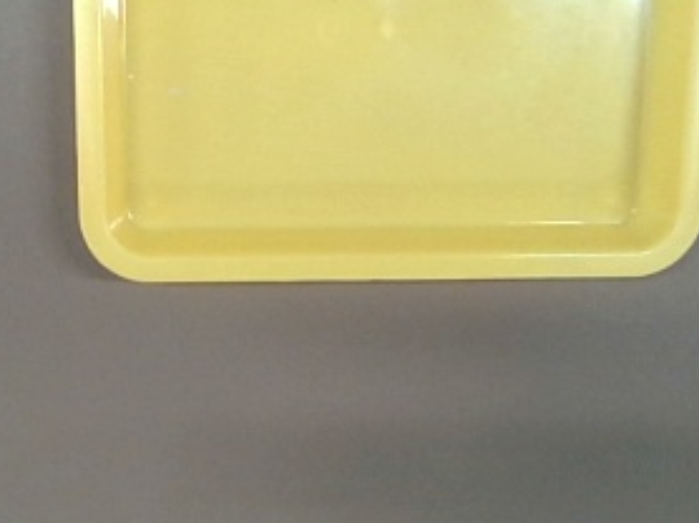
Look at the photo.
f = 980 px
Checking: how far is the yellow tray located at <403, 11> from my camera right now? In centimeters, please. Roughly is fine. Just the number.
53

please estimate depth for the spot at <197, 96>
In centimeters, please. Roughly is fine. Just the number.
52

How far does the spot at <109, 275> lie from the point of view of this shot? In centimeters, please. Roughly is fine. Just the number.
53

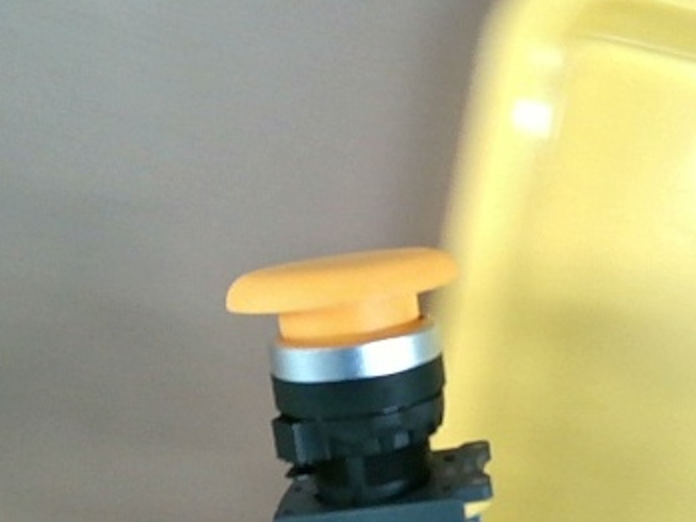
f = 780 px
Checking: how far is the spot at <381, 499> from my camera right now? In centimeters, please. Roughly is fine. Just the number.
13

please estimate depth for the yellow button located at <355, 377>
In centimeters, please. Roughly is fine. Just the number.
12

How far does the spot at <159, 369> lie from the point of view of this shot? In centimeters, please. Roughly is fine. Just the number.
28

